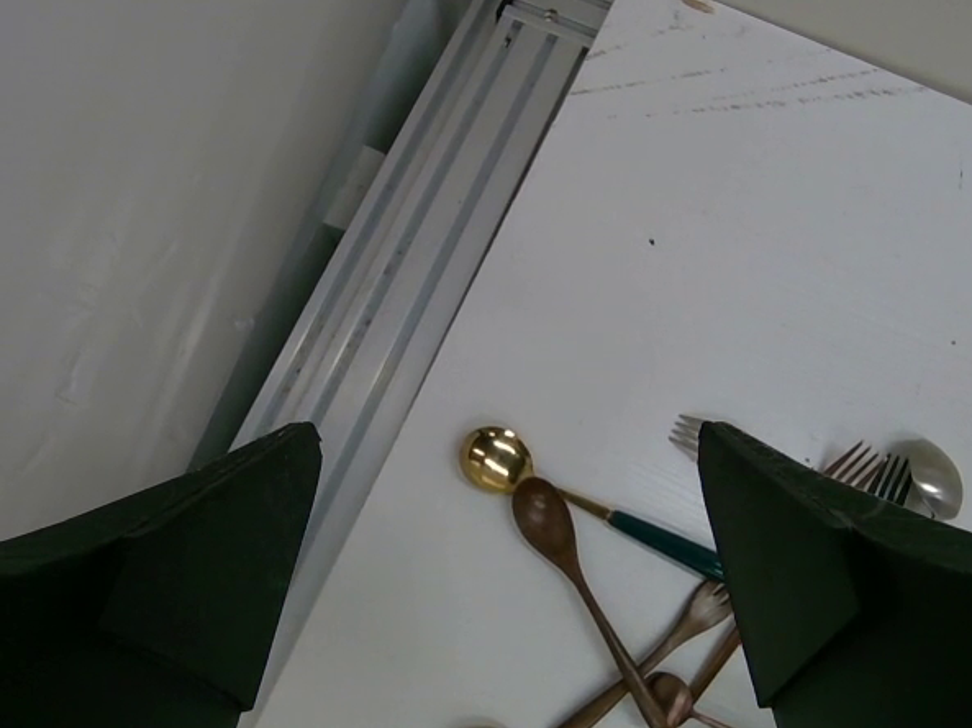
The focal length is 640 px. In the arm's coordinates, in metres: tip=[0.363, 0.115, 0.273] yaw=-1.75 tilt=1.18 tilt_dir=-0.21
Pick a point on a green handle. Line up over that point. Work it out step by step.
Green handle: pixel (663, 540)
Where the gripper would land: (496, 514)
Offset right in the picture ≈ 0.102 m
Offset up in the picture ≈ -0.016 m
Picture right, in the arm's axes = (cos(yaw), sin(yaw)) = (cos(-1.75), sin(-1.75)) = (-0.178, -0.984)
Picture up, in the arm's axes = (-sin(yaw), cos(yaw)) = (0.984, -0.178)
Move = offset right × picture right + offset up × picture up = 0.102 × (-0.178, -0.984) + (-0.016) × (0.984, -0.178) = (-0.034, -0.098) m
Target = tip + move = (0.363, 0.115) + (-0.034, -0.098) = (0.329, 0.017) m
Length of the move = √((-0.034)² + (-0.098)²) = 0.104 m
Lined up to begin with (within 0.02 m)? 0.104 ≥ 0.02, so no
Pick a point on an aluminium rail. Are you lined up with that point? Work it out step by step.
Aluminium rail: pixel (410, 276)
Where the gripper would land: (496, 514)
Offset right in the picture ≈ -0.061 m
Offset up in the picture ≈ 0.161 m
Picture right, in the arm's axes = (cos(yaw), sin(yaw)) = (cos(-1.75), sin(-1.75)) = (-0.178, -0.984)
Picture up, in the arm's axes = (-sin(yaw), cos(yaw)) = (0.984, -0.178)
Move = offset right × picture right + offset up × picture up = -0.061 × (-0.178, -0.984) + 0.161 × (0.984, -0.178) = (0.169, 0.031) m
Target = tip + move = (0.363, 0.115) + (0.169, 0.031) = (0.532, 0.146) m
Length of the move = √(0.169² + 0.031²) = 0.172 m
Lined up (within 0.02 m)? 0.172 ≥ 0.02, so no
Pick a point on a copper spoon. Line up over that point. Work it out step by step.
Copper spoon: pixel (549, 522)
Where the gripper would land: (496, 514)
Offset right in the picture ≈ 0.031 m
Offset up in the picture ≈ -0.005 m
Picture right, in the arm's axes = (cos(yaw), sin(yaw)) = (cos(-1.75), sin(-1.75)) = (-0.178, -0.984)
Picture up, in the arm's axes = (-sin(yaw), cos(yaw)) = (0.984, -0.178)
Move = offset right × picture right + offset up × picture up = 0.031 × (-0.178, -0.984) + (-0.005) × (0.984, -0.178) = (-0.010, -0.030) m
Target = tip + move = (0.363, 0.115) + (-0.010, -0.030) = (0.353, 0.085) m
Length of the move = √((-0.010)² + (-0.030)²) = 0.032 m
Lined up to begin with (within 0.02 m)? 0.032 ≥ 0.02, so no
